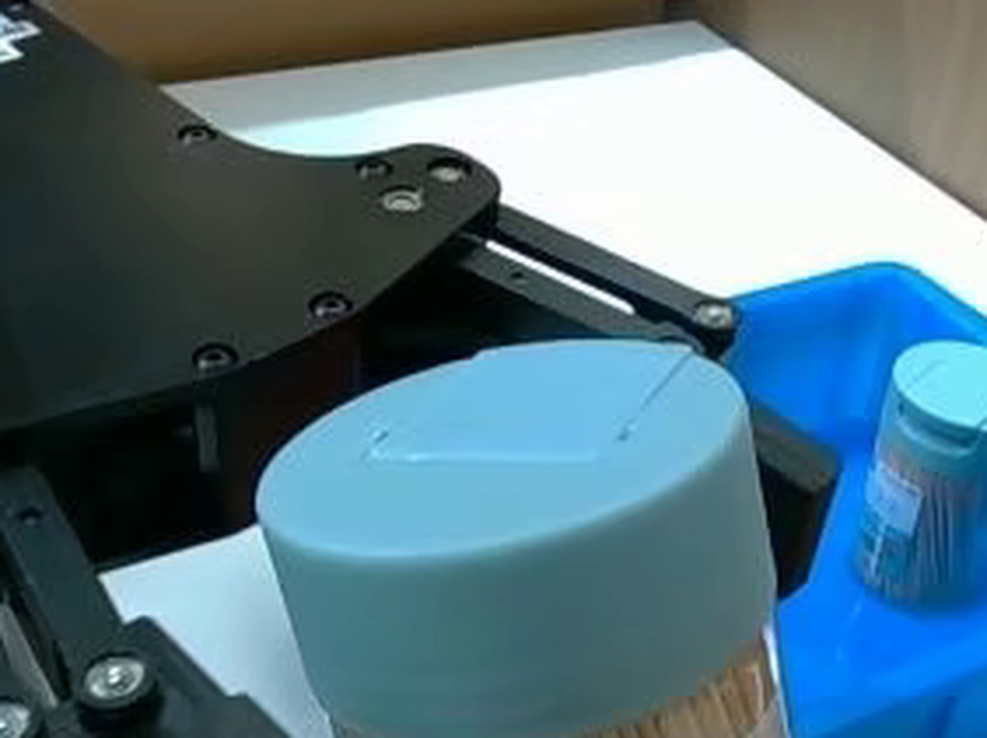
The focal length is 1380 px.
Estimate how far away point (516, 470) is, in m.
0.116
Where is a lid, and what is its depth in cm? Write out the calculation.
Location: (519, 540)
Edge pixels: (289, 607), (757, 485)
Size in the image = √((757 - 289)² + (607 - 485)²) = 484 px
Physical size ≈ 4.1 cm
Depth = focal length · physical size / size in the image = 1380 · 4.1 / 484 = 11.7 cm
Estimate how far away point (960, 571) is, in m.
0.458
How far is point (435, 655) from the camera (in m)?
0.111
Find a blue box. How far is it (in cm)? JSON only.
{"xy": [908, 697], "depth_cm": 34.8}
